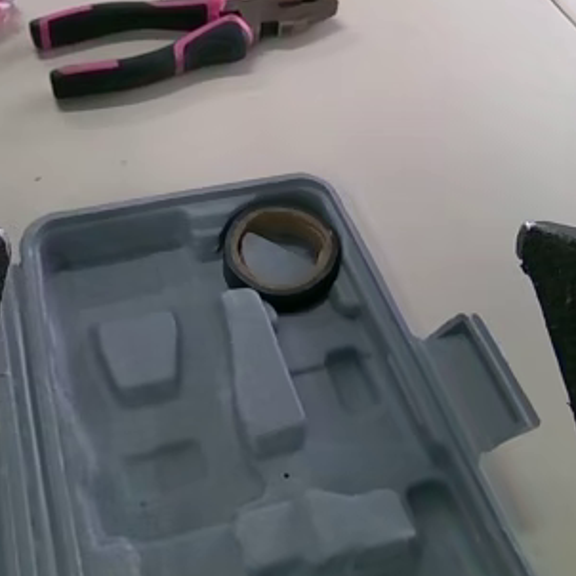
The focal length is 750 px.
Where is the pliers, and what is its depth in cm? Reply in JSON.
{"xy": [224, 25], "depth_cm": 35.7}
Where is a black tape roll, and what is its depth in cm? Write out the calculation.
Pixel: (273, 222)
Edges: (226, 227), (333, 281)
Size in the image = √((333 − 226)² + (281 − 227)²) = 120 px
Actual size ≈ 4.4 cm
Depth = focal length × actual size ÷ size in the image = 750 × 4.4 ÷ 120 = 27.5 cm
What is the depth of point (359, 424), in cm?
23.6
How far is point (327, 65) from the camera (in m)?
0.367
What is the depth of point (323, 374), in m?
0.248
